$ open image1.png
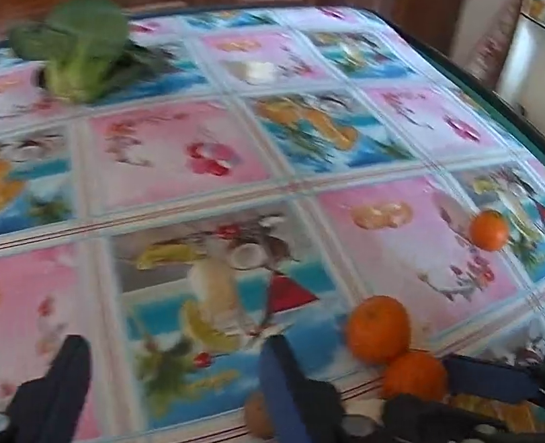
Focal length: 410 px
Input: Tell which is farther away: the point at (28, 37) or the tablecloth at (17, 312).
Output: the point at (28, 37)
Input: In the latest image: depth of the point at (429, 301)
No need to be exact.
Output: 10 inches
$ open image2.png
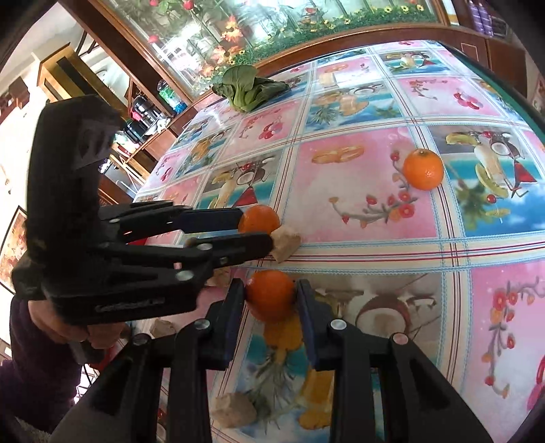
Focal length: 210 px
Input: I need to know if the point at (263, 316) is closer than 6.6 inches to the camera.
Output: yep
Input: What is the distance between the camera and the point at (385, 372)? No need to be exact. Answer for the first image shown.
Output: 8 inches
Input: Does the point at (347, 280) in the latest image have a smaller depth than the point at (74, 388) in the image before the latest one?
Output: nope
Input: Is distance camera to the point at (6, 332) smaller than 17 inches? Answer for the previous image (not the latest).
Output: yep
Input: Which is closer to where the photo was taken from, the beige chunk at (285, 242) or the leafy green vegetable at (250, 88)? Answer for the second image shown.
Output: the beige chunk
